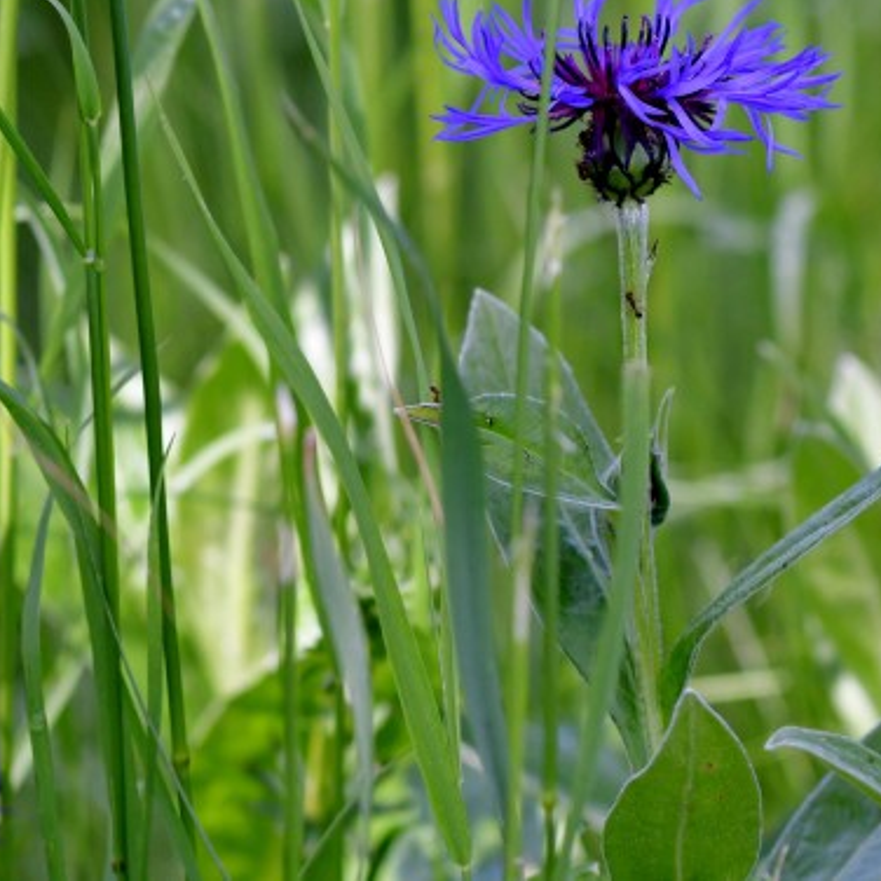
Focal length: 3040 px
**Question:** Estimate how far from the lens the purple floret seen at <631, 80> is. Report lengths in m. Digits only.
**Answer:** 0.445

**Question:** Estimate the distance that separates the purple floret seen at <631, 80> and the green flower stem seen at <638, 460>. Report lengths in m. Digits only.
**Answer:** 0.062

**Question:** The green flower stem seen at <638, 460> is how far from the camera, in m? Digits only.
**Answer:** 0.412

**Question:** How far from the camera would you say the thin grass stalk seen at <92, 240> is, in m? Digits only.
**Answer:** 0.462

